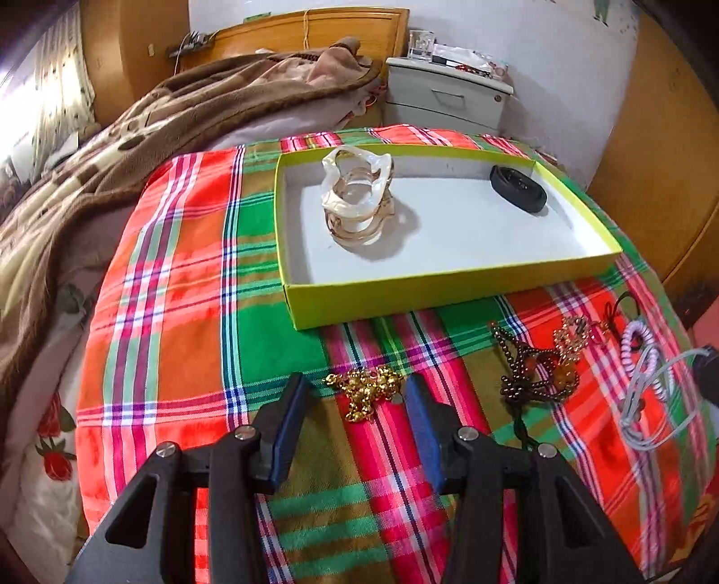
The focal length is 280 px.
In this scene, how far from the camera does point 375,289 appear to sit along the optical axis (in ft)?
0.400

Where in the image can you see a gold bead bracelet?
(366,391)

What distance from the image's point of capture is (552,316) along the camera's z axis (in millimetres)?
152

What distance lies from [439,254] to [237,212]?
156 mm

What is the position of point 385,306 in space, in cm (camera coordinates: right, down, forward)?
(1.5, -0.1, 13.6)

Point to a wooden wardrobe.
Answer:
(664, 157)

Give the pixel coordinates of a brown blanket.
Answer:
[134, 134]

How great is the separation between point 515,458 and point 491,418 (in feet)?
0.175

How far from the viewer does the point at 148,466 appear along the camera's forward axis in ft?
0.178

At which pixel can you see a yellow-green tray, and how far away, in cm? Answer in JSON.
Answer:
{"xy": [449, 287], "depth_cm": 13.4}

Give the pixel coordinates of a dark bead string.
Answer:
(521, 373)

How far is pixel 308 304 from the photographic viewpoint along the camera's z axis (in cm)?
12.3

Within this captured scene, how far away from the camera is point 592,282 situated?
0.174 m

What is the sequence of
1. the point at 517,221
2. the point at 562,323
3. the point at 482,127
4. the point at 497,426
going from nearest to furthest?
the point at 497,426
the point at 562,323
the point at 517,221
the point at 482,127

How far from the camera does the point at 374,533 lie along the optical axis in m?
0.087

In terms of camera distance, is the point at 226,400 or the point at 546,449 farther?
the point at 226,400

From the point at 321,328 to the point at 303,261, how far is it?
0.158ft

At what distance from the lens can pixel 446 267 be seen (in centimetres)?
16.7

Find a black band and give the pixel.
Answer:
[516,186]

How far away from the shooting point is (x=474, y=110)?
638 millimetres

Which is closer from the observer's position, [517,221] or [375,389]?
[375,389]

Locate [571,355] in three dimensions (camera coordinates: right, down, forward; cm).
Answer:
(13.4, 2.9, 13.1)

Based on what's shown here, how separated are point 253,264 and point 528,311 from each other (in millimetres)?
179
